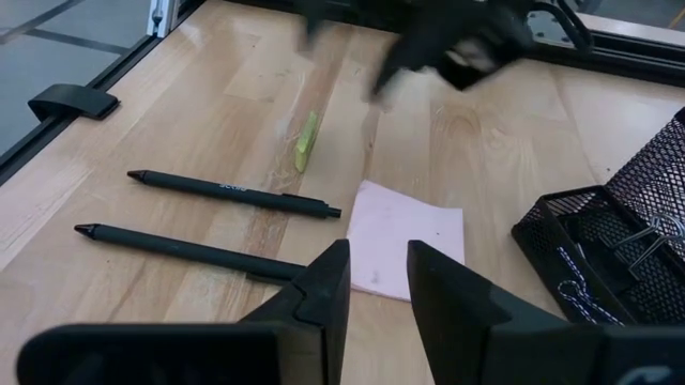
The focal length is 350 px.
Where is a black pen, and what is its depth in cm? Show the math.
Location: (286, 202)
Endpoints: (127, 173), (340, 212)
Size in the image = sqrt((340 - 127)^2 + (212 - 173)^2) = 217 px
Actual size ≈ 14.5 cm
Depth = focal length * actual size / size in the image = 350 * 14.5 / 217 = 23.4 cm
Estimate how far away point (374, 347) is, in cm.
18.3
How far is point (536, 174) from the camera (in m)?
0.28
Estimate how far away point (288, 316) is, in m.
0.06
